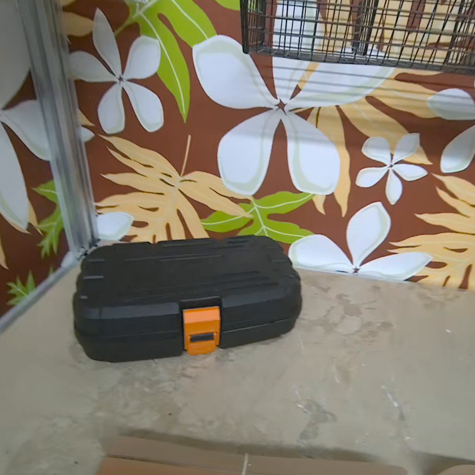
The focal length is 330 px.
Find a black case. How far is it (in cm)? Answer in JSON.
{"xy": [138, 281], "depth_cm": 34.3}
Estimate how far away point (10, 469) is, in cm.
25.0
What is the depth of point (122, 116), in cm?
47.5
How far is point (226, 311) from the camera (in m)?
0.335
